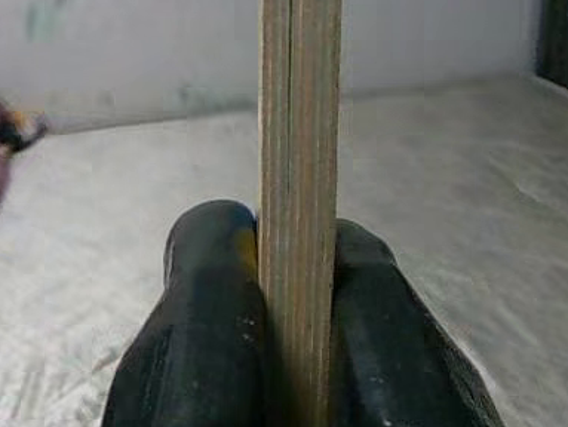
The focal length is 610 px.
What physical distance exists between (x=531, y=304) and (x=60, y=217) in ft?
2.372

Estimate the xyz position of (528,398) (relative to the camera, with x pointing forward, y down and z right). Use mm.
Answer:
(594, 176, 232)

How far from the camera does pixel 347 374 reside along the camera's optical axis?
6.4 cm

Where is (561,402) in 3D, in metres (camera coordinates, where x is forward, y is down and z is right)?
(0.587, 0.177, 0.259)

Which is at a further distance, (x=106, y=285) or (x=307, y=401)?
(x=106, y=285)

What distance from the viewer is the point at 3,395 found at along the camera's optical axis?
2.066 feet

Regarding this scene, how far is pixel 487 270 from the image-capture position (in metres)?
0.790

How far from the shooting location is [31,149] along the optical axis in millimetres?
1293

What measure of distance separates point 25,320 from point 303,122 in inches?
29.94

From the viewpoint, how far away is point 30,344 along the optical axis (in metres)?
0.701

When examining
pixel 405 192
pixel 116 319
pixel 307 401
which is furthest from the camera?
pixel 405 192

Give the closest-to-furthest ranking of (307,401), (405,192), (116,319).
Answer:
(307,401)
(116,319)
(405,192)

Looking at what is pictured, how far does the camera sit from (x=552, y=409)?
0.580 m

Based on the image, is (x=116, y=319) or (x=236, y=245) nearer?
(x=236, y=245)

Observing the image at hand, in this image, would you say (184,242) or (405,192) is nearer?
(184,242)

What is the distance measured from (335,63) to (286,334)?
0.110 ft

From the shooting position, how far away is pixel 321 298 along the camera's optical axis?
0.233 feet

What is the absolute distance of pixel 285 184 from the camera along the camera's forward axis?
0.073 m

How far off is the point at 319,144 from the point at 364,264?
0.054 ft

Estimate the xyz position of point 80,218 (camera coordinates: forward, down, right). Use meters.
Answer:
(0.980, 0.009, -0.339)

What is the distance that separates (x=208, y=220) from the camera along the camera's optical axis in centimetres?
8.8
